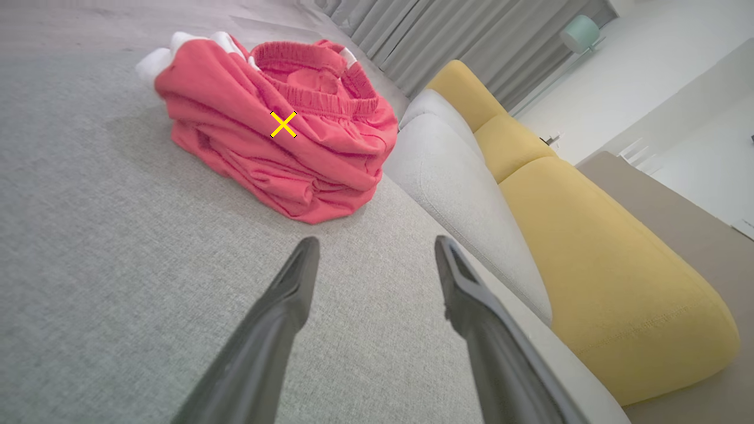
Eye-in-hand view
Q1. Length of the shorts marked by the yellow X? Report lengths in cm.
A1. approximately 19.3 cm

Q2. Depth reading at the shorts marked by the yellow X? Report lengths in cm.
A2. approximately 19.8 cm

